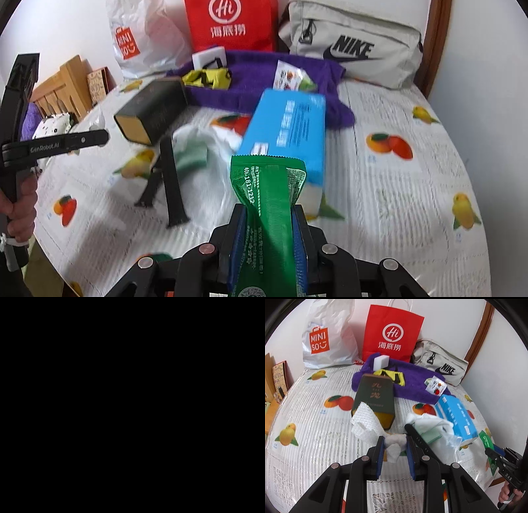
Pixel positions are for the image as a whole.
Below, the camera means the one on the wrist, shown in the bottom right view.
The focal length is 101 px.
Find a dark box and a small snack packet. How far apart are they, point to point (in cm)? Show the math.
Dark box: at (375, 398), depth: about 18.8 cm
Small snack packet: at (436, 384), depth: about 34.2 cm
Offset in the image plane: about 20.5 cm
Depth offset = 34.2 - 18.8 = 15.4 cm
Straight-line distance = sqrt(offset in the image plane^2 + depth offset^2) = sqrt(20.5^2 + 15.4^2) = 25.6 cm
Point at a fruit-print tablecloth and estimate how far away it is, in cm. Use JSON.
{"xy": [314, 439], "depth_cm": 15.9}
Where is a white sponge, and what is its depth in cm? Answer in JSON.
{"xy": [381, 362], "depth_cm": 32.1}
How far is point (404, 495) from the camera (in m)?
0.140
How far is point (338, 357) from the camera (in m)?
0.292
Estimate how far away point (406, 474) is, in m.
0.170
